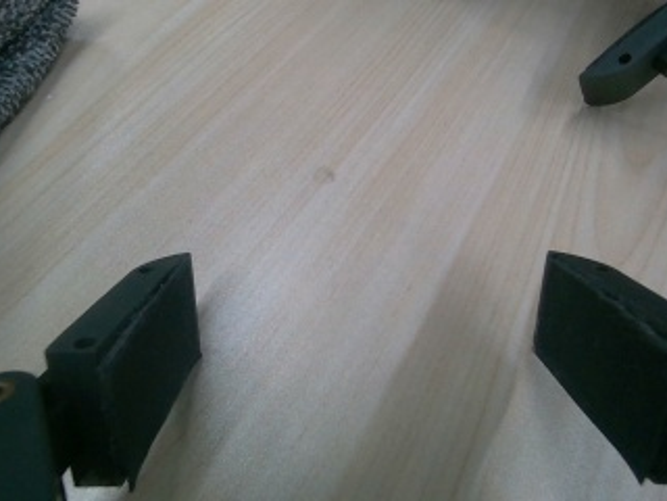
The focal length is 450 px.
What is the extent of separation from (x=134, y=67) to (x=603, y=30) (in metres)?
0.180

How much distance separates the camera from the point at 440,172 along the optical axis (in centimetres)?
13.6

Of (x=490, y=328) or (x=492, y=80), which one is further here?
(x=492, y=80)

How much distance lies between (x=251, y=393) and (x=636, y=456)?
2.76 inches

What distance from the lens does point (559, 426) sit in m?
0.103

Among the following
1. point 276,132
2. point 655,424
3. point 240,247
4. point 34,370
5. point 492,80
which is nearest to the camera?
point 655,424

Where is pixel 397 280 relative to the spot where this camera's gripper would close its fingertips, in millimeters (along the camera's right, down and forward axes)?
(9, 0, 3)

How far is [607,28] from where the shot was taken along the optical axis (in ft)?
0.606

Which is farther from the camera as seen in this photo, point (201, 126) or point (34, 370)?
point (201, 126)

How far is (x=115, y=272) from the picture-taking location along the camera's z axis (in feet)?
0.354

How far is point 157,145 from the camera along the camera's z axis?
0.128 m

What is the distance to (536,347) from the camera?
10.7cm

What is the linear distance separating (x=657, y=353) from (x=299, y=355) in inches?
2.65

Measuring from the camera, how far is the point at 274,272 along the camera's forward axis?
0.371ft

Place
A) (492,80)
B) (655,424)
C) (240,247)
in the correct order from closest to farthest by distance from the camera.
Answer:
(655,424), (240,247), (492,80)

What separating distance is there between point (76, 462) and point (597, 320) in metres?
0.082

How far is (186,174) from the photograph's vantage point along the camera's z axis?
0.408 feet

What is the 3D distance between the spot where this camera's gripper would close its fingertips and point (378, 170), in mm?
37

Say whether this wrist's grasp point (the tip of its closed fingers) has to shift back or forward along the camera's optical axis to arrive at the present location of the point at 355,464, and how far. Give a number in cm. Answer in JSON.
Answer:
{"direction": "back", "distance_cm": 2.0}

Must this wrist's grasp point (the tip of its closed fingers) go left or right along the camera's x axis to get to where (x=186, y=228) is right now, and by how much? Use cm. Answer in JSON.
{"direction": "left", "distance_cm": 4.5}

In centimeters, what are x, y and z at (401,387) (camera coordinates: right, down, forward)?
(1.5, 3.1, 10.3)

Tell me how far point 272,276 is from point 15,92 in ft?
0.290

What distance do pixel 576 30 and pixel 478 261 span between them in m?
0.124

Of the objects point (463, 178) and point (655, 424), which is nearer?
point (655, 424)

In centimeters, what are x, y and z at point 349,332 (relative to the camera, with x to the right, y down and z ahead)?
(0.4, 2.0, 10.8)

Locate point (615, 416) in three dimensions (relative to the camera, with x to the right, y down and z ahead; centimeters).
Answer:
(4.4, 2.6, 7.2)

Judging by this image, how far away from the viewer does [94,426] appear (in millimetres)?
60
